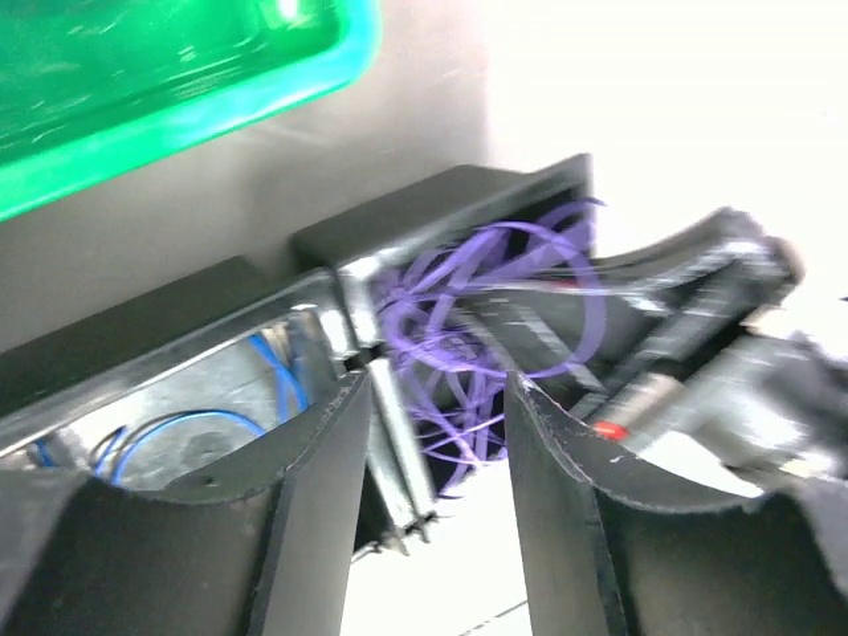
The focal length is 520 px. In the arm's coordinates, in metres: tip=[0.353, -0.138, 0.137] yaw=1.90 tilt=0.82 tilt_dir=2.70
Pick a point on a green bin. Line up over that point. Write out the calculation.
Green bin: pixel (113, 85)
Going straight down, the gripper lands at: (369, 347)
Offset right in the image ≈ -0.056 m
Offset up in the image ≈ 0.087 m
Image right, in the arm's axes = (cos(yaw), sin(yaw)) = (cos(1.90), sin(1.90)) = (-0.323, 0.946)
Image up, in the arm's axes = (-sin(yaw), cos(yaw)) = (-0.946, -0.323)
Move = offset right × image right + offset up × image up = -0.056 × (-0.323, 0.946) + 0.087 × (-0.946, -0.323) = (-0.064, -0.081) m
Goal = tip + move = (0.353, -0.138) + (-0.064, -0.081) = (0.289, -0.219) m
Distance to move = √((-0.064)² + (-0.081)²) = 0.103 m
Lined up to begin with (within 0.02 m)? 0.103 ≥ 0.02, so no
